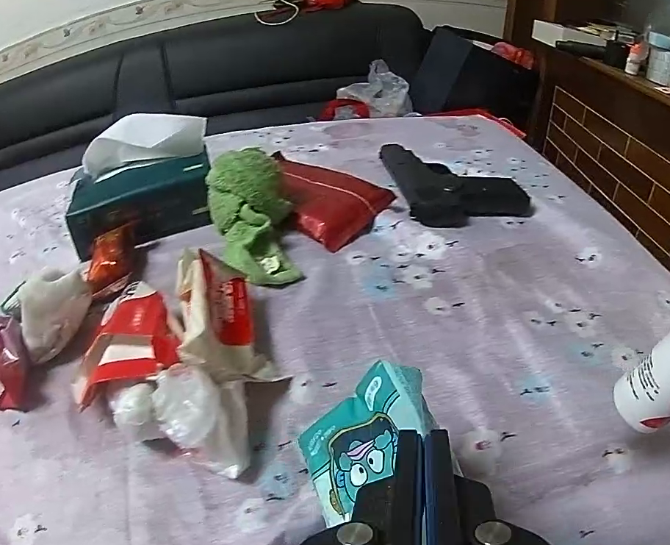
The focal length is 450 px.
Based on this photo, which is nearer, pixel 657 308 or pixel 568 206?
pixel 657 308

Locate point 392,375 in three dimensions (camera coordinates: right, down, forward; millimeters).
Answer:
(18, 33, 143)

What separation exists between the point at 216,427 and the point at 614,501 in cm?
20.3

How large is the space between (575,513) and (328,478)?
13.1cm

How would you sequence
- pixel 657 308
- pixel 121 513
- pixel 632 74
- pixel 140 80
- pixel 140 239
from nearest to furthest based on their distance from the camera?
pixel 121 513 → pixel 657 308 → pixel 140 239 → pixel 632 74 → pixel 140 80

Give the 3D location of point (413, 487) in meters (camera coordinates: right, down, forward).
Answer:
(0.016, 0.047, 0.089)

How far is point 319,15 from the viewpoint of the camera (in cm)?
128.9

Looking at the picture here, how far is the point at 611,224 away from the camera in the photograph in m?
0.379

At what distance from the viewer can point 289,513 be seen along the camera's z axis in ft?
0.619

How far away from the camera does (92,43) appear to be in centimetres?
132.6

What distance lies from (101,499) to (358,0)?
1.625 metres

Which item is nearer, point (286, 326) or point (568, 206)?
point (286, 326)

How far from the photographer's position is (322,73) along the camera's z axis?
129.5cm

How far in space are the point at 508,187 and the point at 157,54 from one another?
4.166 feet

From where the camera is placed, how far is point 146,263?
0.365 metres

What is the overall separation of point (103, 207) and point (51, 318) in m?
0.129

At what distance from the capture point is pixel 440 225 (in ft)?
1.269

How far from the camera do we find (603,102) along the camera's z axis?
824mm

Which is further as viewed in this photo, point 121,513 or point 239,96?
point 239,96

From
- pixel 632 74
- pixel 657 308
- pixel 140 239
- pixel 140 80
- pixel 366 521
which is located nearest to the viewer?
pixel 366 521

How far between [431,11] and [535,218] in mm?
1395

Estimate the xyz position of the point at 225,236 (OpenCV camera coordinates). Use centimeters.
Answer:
(-9.2, -3.1, 37.0)

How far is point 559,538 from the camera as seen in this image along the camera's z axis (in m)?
0.164
